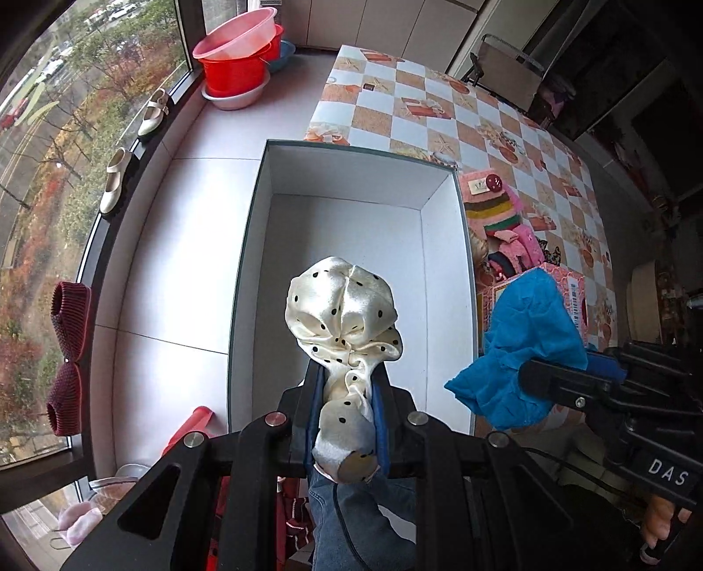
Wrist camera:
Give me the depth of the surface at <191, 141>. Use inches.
Approx. 36.0 in.
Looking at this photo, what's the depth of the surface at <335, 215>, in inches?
Approx. 12.9 in.
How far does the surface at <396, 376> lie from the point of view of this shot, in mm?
Approx. 297 mm.
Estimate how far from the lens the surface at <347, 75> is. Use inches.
Approx. 15.6 in.
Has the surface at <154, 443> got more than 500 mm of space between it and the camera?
Yes.
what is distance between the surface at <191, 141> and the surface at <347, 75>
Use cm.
Approx. 90.3 cm.
